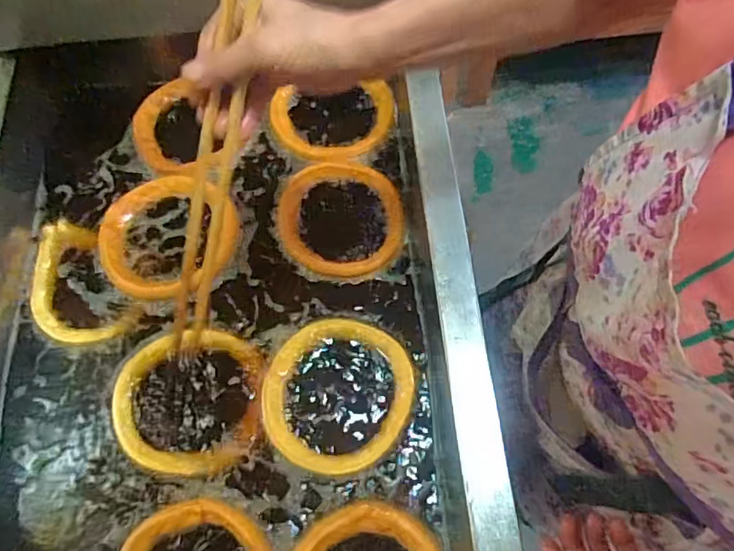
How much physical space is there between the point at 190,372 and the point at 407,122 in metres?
0.417

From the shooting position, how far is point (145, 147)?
2.395ft

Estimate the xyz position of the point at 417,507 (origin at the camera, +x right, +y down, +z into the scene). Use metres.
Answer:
(0.051, 0.232, 0.537)

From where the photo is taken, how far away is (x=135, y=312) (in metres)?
0.632

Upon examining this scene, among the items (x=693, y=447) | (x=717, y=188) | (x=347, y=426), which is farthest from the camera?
(x=347, y=426)

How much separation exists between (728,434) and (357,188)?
0.523m

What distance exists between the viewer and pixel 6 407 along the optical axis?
605 millimetres

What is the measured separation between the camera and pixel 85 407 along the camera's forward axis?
595 millimetres

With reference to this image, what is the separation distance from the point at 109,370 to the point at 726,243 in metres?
0.602

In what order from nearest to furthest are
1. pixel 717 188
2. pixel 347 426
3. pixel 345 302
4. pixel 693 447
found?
pixel 717 188, pixel 693 447, pixel 347 426, pixel 345 302

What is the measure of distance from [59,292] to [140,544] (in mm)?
310

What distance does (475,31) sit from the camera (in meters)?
0.367

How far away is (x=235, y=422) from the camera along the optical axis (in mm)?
583

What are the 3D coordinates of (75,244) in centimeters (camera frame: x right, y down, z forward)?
(-37.1, -4.0, 68.2)

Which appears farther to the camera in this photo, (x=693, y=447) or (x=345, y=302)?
(x=345, y=302)

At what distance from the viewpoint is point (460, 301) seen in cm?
54.3

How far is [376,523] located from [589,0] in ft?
1.583

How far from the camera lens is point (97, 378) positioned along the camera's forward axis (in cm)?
60.7

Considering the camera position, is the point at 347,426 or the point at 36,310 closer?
the point at 347,426

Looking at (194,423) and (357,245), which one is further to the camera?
(357,245)

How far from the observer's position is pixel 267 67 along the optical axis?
0.349m

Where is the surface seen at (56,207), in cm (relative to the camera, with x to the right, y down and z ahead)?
(-40.7, -8.9, 70.3)

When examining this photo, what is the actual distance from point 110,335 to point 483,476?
0.442 m
